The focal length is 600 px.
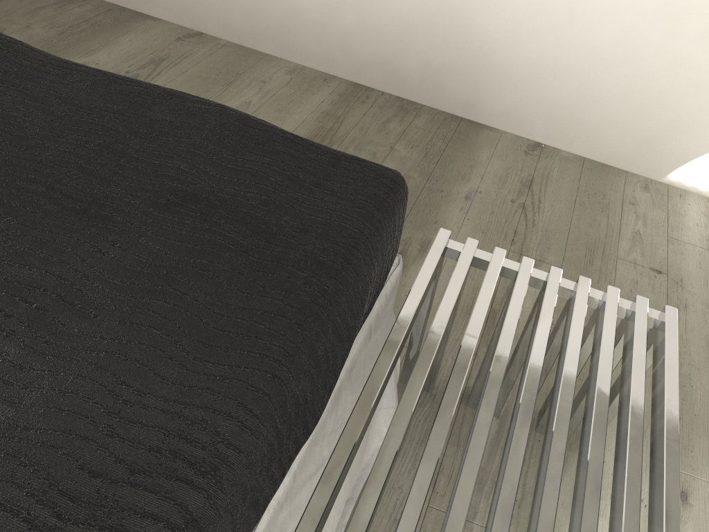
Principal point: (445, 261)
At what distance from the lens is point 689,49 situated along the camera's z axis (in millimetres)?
2482

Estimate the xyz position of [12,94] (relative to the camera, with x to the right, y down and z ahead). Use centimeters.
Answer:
(-80, -31, 112)

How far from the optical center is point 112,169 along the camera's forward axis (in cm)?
104

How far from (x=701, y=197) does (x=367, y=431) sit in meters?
2.10

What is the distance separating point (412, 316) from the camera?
4.04 feet

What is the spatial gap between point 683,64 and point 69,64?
222 centimetres

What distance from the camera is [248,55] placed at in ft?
9.81

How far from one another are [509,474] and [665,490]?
0.92 feet

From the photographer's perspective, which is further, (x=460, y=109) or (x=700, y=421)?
(x=460, y=109)

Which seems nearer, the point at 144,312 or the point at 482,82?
the point at 144,312

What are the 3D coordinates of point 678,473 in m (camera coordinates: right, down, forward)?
(0.42, 0.38, 1.08)

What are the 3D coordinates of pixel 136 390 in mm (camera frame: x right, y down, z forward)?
(-385, 161, 755)

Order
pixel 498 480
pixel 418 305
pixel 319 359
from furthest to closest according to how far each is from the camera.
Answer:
pixel 418 305 > pixel 498 480 > pixel 319 359

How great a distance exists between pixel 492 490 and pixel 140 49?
2546 millimetres

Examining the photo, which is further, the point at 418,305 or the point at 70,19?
the point at 70,19

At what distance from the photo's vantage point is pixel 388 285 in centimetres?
132

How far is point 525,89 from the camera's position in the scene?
9.13 feet

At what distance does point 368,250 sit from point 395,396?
0.65 metres

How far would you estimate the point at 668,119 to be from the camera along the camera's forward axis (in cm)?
269

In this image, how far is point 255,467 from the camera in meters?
0.77

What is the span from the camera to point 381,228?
1.09m

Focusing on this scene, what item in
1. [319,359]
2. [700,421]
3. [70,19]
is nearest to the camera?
[319,359]

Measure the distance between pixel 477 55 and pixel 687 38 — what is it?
2.91 ft
